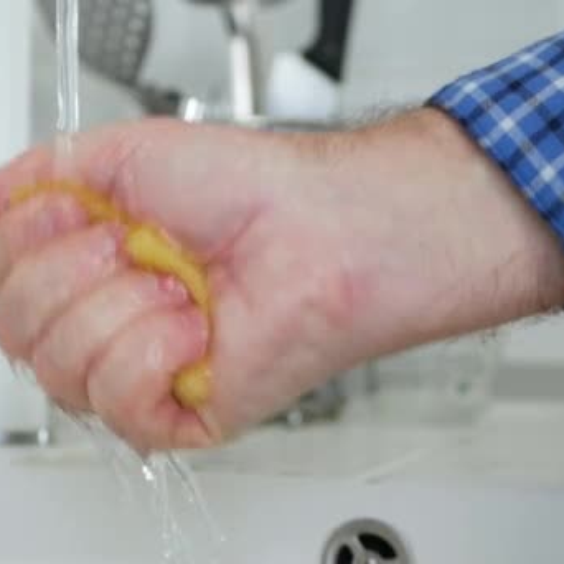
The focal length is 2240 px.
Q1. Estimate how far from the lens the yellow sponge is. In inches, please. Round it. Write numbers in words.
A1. Twenty-nine inches.

